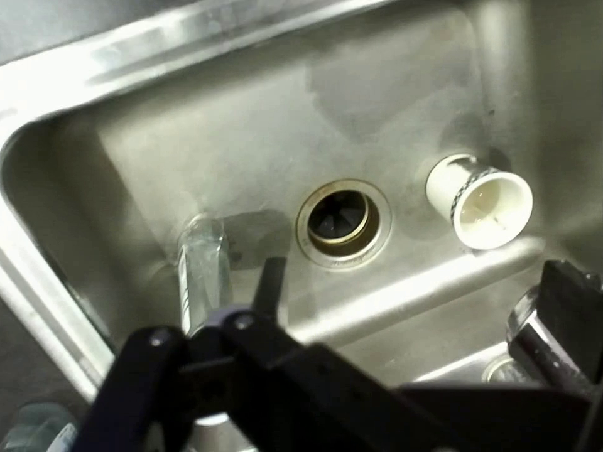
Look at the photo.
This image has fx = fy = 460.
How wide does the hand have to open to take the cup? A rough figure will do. Somewhere near 115 millimetres.
